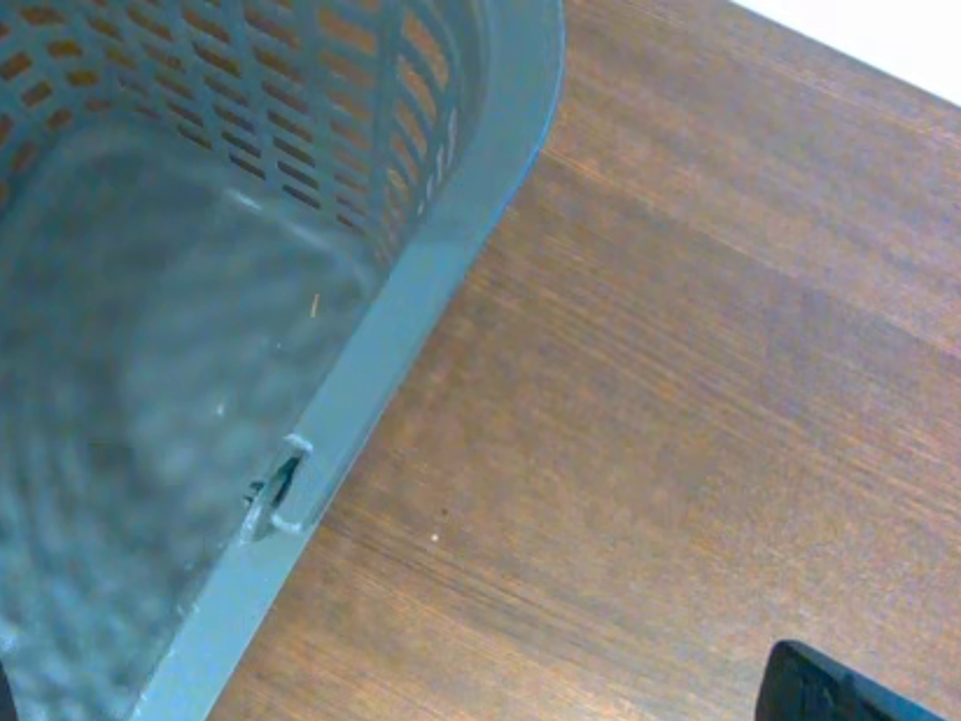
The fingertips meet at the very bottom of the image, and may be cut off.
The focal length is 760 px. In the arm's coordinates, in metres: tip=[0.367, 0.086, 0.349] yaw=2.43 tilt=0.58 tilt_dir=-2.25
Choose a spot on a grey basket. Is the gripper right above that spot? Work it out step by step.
Grey basket: pixel (66, 236)
Where the gripper would land: (400, 555)
Error right in the picture ≈ -0.202 m
Error up in the picture ≈ 0.187 m
Picture right, in the arm's axes = (cos(yaw), sin(yaw)) = (cos(2.43), sin(2.43)) = (-0.757, 0.653)
Picture up, in the arm's axes = (-sin(yaw), cos(yaw)) = (-0.653, -0.757)
Move = error right × picture right + error up × picture up = -0.202 × (-0.757, 0.653) + 0.187 × (-0.653, -0.757) = (0.031, -0.273) m
Goal = tip + move = (0.367, 0.086) + (0.031, -0.273) = (0.398, -0.187) m
Length of the move = √(0.031² + (-0.273)²) = 0.275 m
Lined up (within 0.02 m)? 0.275 ≥ 0.02, so no
